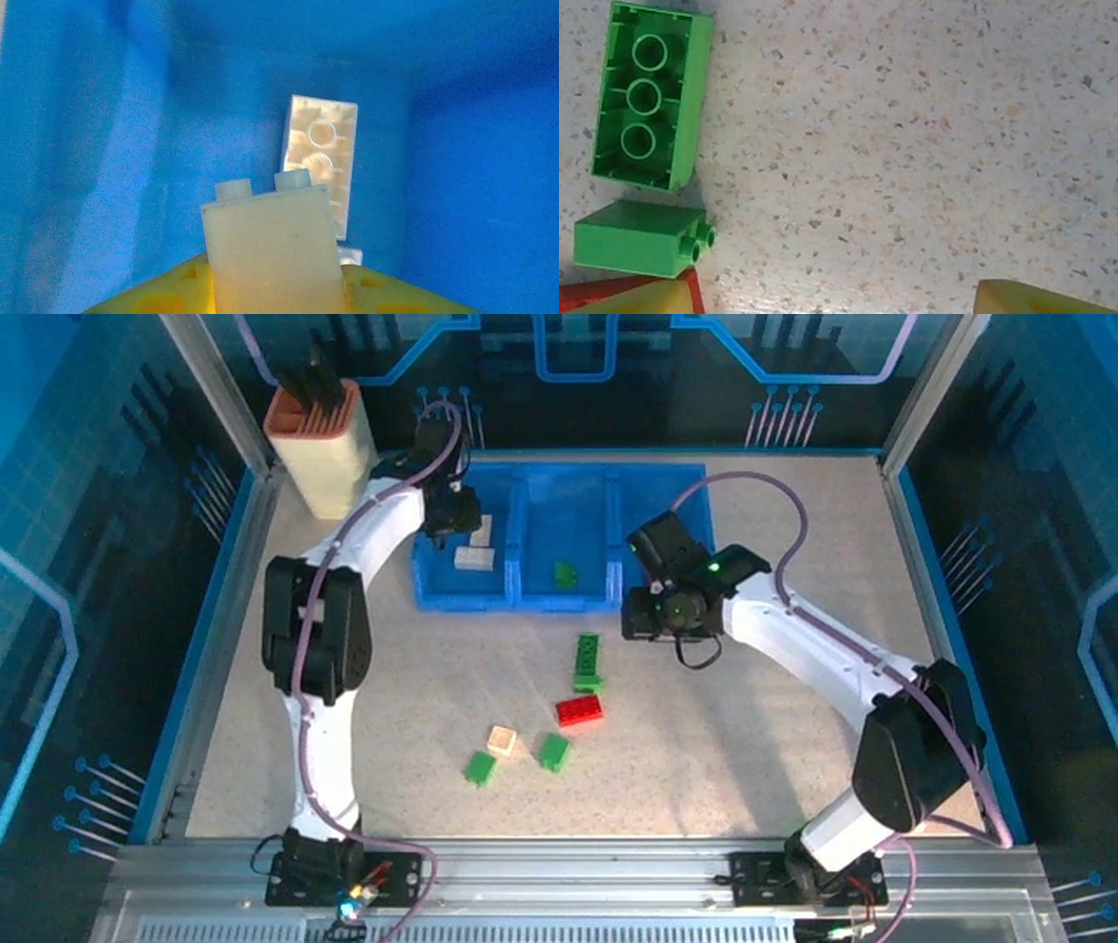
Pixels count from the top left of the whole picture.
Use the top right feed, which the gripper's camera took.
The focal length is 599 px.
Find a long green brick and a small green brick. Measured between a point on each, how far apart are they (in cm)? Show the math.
Long green brick: at (649, 95), depth ≈ 21.7 cm
Small green brick: at (640, 242), depth ≈ 20.4 cm
Gap in the image plane ≈ 5.0 cm
Depth gap = 21.7 − 20.4 = 1.3 cm
Distance = √(gap in the image plane² + depth gap²) = √(5.0² + 1.3²) = 5.2 cm
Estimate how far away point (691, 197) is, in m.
0.233
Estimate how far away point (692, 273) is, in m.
0.231
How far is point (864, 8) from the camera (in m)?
0.216
